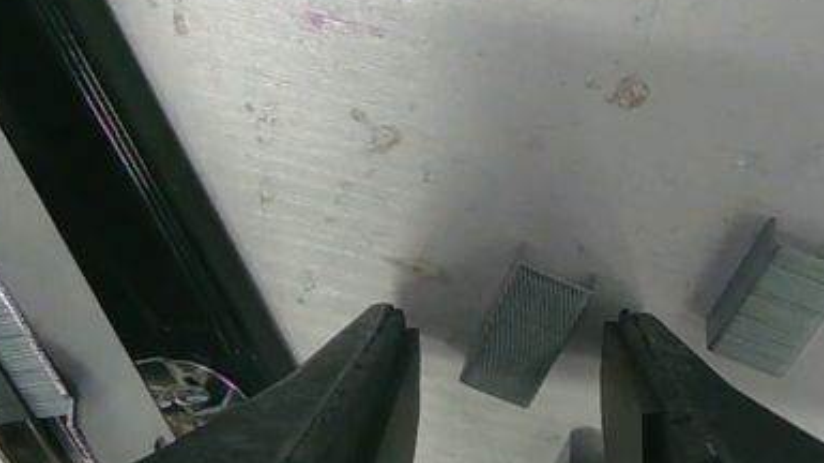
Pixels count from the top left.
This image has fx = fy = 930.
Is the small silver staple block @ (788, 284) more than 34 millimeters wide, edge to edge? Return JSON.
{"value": false}
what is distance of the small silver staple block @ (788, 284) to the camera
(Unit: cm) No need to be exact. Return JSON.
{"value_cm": 13}
